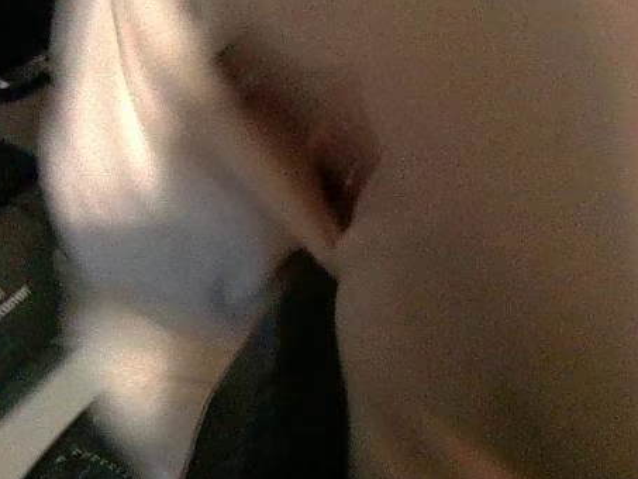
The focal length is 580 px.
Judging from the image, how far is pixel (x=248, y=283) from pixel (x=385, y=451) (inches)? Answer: 1.5 inches
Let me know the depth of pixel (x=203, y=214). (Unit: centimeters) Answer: 8.9 centimeters
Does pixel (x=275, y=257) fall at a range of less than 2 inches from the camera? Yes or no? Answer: no
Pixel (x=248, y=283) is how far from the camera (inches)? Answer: 3.7 inches
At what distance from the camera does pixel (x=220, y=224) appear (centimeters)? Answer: 8.8 centimeters
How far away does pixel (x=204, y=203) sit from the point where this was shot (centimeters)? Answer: 8.7 centimeters
